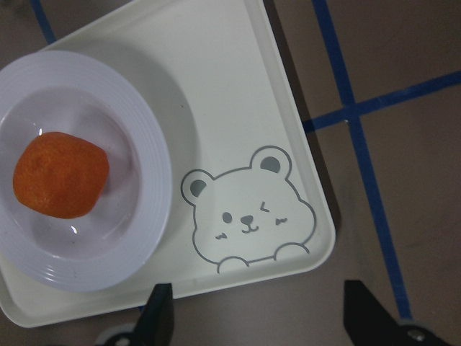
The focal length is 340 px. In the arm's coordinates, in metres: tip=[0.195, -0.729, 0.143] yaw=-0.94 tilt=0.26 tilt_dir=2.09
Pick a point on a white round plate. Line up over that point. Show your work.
White round plate: at (53, 90)
Going straight down, the gripper lands at: (285, 226)
Offset right in the picture: about -0.198 m
Offset up in the picture: about 0.122 m
Picture right, in the arm's axes = (cos(yaw), sin(yaw)) = (cos(-0.94), sin(-0.94)) = (0.590, -0.808)
Picture up, in the arm's axes = (-sin(yaw), cos(yaw)) = (0.808, 0.590)
Move = offset right * picture right + offset up * picture up = -0.198 * (0.590, -0.808) + 0.122 * (0.808, 0.590) = (-0.018, 0.232) m
Goal = tip + move = (0.195, -0.729) + (-0.018, 0.232) = (0.177, -0.497) m
Distance to move = sqrt((-0.018)^2 + 0.232^2) = 0.233 m
Lined up before moving (within 0.02 m)? 0.233 >= 0.02, so no
